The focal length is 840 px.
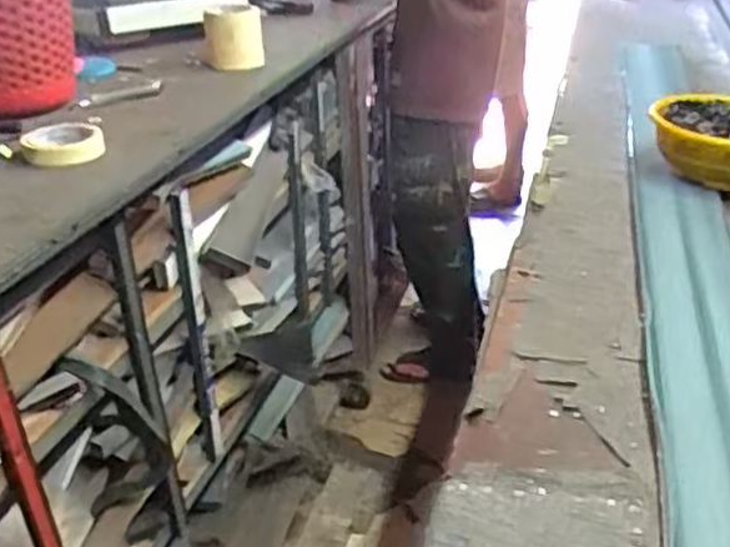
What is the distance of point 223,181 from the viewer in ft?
4.925

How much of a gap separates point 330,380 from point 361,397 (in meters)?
0.108

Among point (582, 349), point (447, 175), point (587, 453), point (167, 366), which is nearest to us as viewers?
point (587, 453)

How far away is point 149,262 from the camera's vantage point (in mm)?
1247

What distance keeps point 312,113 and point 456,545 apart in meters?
1.275

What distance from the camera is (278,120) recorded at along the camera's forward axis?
1661mm

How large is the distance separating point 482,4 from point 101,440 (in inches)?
49.33

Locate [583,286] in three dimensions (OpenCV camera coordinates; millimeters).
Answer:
(237, 14, 893)

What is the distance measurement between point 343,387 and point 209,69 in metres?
0.984

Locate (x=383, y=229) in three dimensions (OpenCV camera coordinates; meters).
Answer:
(0.053, -0.121, 2.310)

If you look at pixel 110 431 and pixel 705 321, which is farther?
pixel 110 431

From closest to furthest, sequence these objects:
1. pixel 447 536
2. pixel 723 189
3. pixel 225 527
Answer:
pixel 447 536
pixel 723 189
pixel 225 527

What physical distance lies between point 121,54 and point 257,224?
39.1cm

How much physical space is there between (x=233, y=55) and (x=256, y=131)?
5.70 inches

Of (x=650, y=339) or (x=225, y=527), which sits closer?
(x=650, y=339)

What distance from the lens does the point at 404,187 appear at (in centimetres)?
206.9

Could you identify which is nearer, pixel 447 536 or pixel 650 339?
pixel 447 536

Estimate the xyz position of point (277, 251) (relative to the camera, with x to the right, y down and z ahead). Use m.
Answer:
(-0.169, -0.043, 1.679)

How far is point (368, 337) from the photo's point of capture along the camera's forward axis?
2.359m

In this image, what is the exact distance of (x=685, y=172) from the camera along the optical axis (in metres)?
1.086

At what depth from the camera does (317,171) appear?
173.5 centimetres

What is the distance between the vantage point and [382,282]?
2547mm

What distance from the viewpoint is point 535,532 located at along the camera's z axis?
1.939ft
